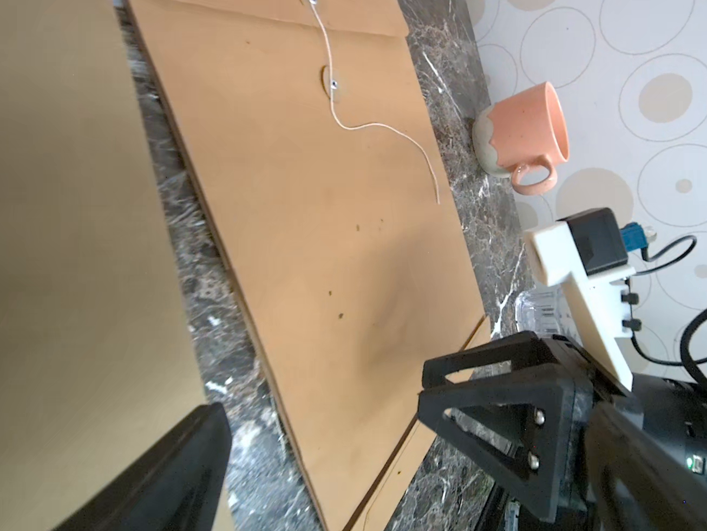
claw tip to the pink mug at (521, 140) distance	14.5 in
